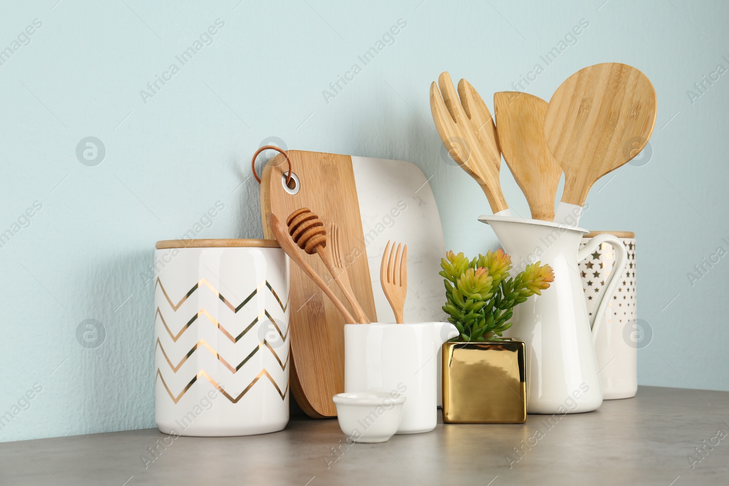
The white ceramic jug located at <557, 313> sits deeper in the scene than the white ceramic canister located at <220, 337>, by twelve centimetres.
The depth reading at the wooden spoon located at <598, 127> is ninety-four centimetres.
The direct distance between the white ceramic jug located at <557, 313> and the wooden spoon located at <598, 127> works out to eighteen centimetres.
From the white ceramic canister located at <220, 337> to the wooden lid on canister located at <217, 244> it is seven centimetres.
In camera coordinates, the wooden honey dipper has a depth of eighty-one centimetres.
